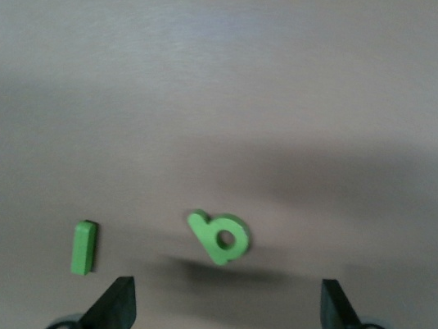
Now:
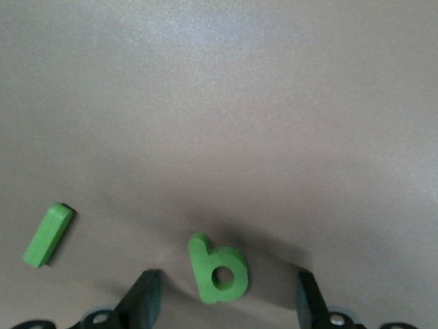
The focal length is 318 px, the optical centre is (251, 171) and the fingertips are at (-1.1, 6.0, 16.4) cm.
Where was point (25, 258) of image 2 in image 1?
[73, 270]
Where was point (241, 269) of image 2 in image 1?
[237, 228]
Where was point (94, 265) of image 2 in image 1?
[126, 260]
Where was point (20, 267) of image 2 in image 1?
[72, 278]
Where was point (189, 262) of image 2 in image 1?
[194, 234]
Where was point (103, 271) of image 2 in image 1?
[135, 262]
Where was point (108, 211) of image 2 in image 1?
[121, 214]
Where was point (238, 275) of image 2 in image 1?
[237, 233]
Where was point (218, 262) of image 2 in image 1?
[217, 228]
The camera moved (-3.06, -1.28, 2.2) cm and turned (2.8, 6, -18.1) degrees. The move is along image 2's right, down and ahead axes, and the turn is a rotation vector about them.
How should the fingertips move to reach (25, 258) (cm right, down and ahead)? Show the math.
Match in image 1: (73, 270)
Lens distortion: small
With the camera's turn undone = (73, 270) rotated by (-2.8, -6, 18.1) degrees = (-3, 224)
Disparity in y = 224 - 258 = -34 px
Pixels from centre = 224 - 171 = 53 px
Depth = (focal length × move down - pixels from centre × move ahead) / disparity = (318 × (-1.28) - 53 × 2.2) / (-34) = (-407.04 - 116.6) / (-34) = -523.64 / (-34) = 15.4 cm
Right of the camera ≈ -11.1 cm
Down from the camera ≈ 4.3 cm
From the fingertips = (right, down, depth) - fingertips = (-11.1, 4.3, 15.4) - (-1.1, 6.0, 16.4) = (-10.0, -1.7, -1.0) cm
If I closed now, would that point be between the fingertips? no
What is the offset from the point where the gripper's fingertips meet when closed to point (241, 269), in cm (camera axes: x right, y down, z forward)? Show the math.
Match in image 1: (237, 228)
Lens distortion: small
With the camera's turn undone = (237, 228) rotated by (-2.8, -6, 18.1) degrees = (184, 232)
Disparity in x = 184 - 241 = -57 px
Pixels from centre = 184 - 251 = -67 px
Depth = (focal length × move right - pixels from centre × move ahead) / disparity = (318 × (-3.06) - (-67) × 2.2) / (-57) = (-973.08 - (-147.4)) / (-57) = -825.68 / (-57) = 14.5 cm
Right of the camera = (x - centre x) × depth / focal length = (241 - 251) × 14.5 / 318 = -0.5 cm
Down from the camera = (y - centre y) × depth / focal length = (269 - 171) × 14.5 / 318 = 4.5 cm
From the fingertips = (right, down, depth) - fingertips = (-0.5, 4.5, 14.5) - (-1.1, 6.0, 16.4) = (0.6, -1.5, -1.9) cm
If I closed now, would that point be between the fingertips? maybe
